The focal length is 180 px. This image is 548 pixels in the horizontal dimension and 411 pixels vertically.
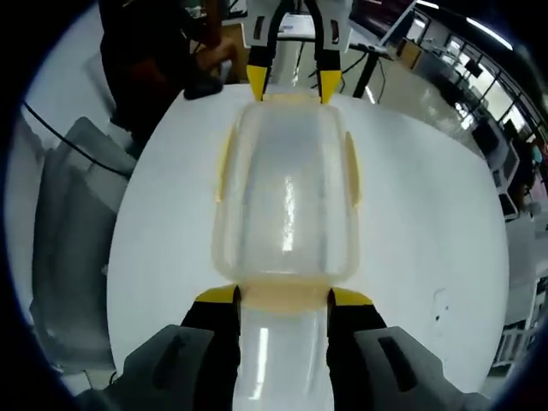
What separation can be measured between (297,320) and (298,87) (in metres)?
0.462

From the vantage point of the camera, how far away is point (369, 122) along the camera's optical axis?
0.333 m

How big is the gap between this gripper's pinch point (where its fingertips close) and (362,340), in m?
0.079

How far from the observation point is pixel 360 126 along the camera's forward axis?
1.063 ft

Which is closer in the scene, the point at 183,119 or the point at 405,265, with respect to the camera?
the point at 405,265

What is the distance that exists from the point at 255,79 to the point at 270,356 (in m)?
0.319

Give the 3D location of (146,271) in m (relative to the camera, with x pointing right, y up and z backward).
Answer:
(-0.197, -0.093, -0.200)

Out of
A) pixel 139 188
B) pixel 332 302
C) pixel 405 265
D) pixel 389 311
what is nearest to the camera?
pixel 332 302

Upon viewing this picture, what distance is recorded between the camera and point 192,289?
7.84 inches

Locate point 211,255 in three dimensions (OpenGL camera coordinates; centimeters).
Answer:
(-9.0, -6.1, -21.7)

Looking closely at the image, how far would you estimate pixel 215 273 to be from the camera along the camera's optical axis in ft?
0.689

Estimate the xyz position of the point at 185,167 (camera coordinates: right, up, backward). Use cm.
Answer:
(-15.8, 6.7, -26.4)

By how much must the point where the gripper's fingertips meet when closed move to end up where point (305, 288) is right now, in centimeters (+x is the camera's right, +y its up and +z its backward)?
(0.5, 0.2, 1.6)

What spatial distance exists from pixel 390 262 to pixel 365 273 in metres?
0.049

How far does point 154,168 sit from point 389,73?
3571 mm

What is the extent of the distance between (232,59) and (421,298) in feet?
3.486

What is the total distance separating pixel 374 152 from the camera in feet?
0.982

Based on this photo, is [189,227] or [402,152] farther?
[402,152]

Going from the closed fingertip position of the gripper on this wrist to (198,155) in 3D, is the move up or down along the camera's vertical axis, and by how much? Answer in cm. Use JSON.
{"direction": "up", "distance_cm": 14.4}

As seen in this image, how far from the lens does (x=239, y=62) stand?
2.241 ft

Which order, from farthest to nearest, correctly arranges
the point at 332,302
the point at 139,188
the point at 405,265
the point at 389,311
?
the point at 139,188
the point at 405,265
the point at 389,311
the point at 332,302

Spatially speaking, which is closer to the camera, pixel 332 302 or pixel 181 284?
pixel 332 302

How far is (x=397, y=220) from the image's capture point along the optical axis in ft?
0.824

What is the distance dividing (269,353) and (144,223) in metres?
0.260

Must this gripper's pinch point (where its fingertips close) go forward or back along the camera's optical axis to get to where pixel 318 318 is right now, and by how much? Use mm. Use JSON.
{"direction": "forward", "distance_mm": 69}

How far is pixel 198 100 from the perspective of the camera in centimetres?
33.3

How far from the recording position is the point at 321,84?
0.474 ft
